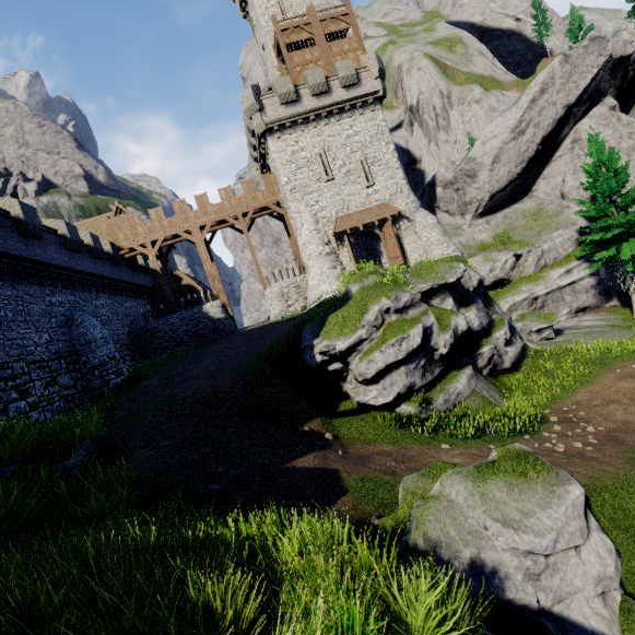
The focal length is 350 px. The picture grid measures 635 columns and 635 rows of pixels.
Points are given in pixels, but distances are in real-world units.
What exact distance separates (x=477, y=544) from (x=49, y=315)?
72.3 feet

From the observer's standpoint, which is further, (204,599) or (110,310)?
(110,310)

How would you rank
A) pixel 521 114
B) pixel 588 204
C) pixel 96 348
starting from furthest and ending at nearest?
pixel 521 114 → pixel 588 204 → pixel 96 348

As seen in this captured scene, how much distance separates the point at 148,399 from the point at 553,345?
932 inches

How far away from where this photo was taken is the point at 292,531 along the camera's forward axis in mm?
4472

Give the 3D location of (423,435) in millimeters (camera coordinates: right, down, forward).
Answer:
(3934, 4377, 13003)

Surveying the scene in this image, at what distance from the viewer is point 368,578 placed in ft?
12.6

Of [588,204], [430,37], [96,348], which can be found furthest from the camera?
[430,37]

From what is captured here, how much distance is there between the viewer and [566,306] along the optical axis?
27763 mm

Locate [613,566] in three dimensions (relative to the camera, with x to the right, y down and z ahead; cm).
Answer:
(486, 408, 576)

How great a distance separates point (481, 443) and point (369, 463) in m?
4.43

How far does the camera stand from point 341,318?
14497mm

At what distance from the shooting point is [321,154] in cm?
2795

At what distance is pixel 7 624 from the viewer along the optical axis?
3382mm

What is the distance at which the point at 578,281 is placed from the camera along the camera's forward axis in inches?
1079

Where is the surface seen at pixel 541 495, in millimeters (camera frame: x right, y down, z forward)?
(3809, 3027, 5968)

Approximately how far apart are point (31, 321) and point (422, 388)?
1910 centimetres

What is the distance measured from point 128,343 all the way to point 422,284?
22.7m

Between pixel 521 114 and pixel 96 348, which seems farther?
pixel 521 114

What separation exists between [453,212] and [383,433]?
2913cm

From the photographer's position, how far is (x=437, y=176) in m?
36.4

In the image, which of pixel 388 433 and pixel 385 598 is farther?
pixel 388 433

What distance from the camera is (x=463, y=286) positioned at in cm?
2104
